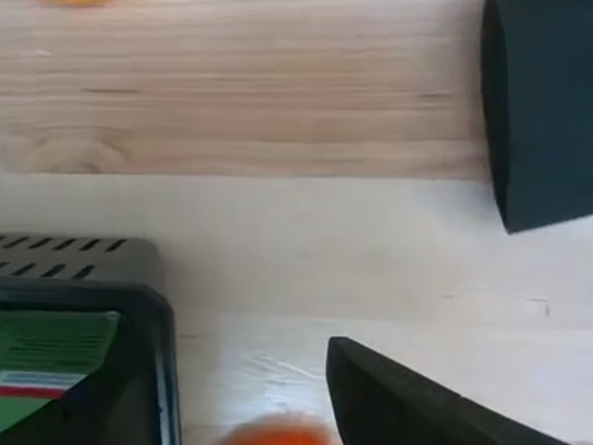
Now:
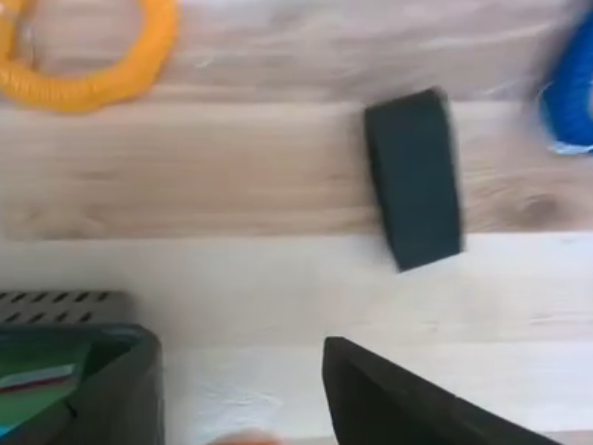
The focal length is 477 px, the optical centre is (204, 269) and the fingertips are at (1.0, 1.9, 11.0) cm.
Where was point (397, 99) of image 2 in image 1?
out of view
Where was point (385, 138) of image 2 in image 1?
[520, 31]
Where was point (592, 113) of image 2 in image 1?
out of view
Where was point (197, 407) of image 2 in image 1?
[232, 381]
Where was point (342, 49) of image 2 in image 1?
out of view
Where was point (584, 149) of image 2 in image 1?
out of view
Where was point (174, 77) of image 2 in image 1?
out of view
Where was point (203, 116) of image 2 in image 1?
[254, 5]
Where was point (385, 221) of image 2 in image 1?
[494, 162]
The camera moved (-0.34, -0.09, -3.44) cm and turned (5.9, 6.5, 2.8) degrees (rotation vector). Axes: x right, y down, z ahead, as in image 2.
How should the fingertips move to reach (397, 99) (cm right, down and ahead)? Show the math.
In image 1: out of view, so can't triangulate
Estimated depth ≈ 14.8 cm
Right of the camera = (x - centre x) * depth / focal length = (397 - 204) * 14.8 / 477 = 6.0 cm
Down from the camera = (y - centre y) * depth / focal length = (99 - 269) * 14.8 / 477 = -5.3 cm
From the fingertips = (right, down, depth) - fingertips = (6.0, -5.3, 14.8) - (1.0, 1.9, 11.0) = (5.0, -7.2, 3.8) cm
If I closed now, would that point be between the fingertips? no
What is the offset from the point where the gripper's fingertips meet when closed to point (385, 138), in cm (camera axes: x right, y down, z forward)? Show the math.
In image 1: (520, 31)
Lens distortion: small
Without the rotation = (520, 31) rotated by (-5.9, -6.5, -2.8) degrees = (426, 90)
Parallax in y = 90 - 138 = -48 px
Pixels from centre = 90 - 269 = -179 px
Depth = (focal length * move down - pixels from centre * move ahead) / parallax = (477 * (-0.09) - (-179) * (-3.44)) / (-48) = (-42.93 - 615.76) / (-48) = -658.69 / (-48) = 13.7 cm
Right of the camera = (x - centre x) * depth / focal length = (385 - 204) * 13.7 / 477 = 5.2 cm
Down from the camera = (y - centre y) * depth / focal length = (138 - 269) * 13.7 / 477 = -3.8 cm
From the fingertips = (right, down, depth) - fingertips = (5.2, -3.8, 13.7) - (1.0, 1.9, 11.0) = (4.2, -5.7, 2.7) cm
If I closed now, would that point be between the fingertips? no
